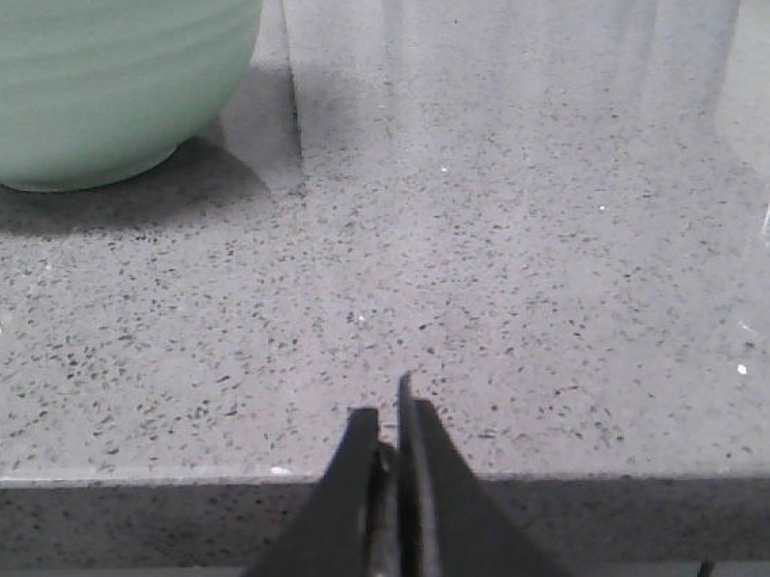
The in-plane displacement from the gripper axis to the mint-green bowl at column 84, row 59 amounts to 0.100 meters to the left and 0.055 meters up.
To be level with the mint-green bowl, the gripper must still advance 0.137 meters.
